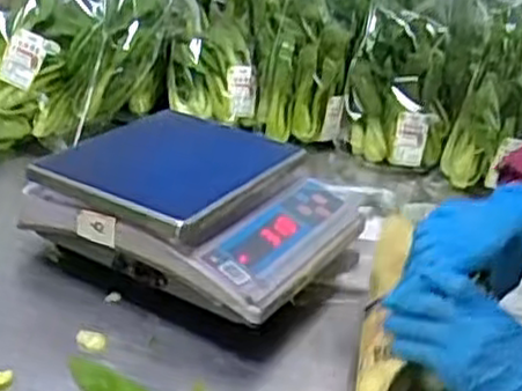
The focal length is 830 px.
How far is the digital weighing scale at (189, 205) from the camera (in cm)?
93.6
